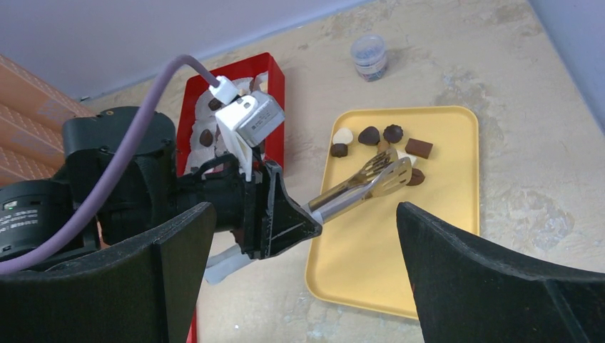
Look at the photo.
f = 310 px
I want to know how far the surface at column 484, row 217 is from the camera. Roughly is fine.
0.40 meters
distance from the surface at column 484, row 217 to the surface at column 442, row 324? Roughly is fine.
0.35 meters
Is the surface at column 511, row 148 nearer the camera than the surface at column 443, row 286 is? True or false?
False
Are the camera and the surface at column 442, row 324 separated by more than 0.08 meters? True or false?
True
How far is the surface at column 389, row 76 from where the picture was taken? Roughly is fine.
0.55 meters
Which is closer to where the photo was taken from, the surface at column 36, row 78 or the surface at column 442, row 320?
The surface at column 442, row 320
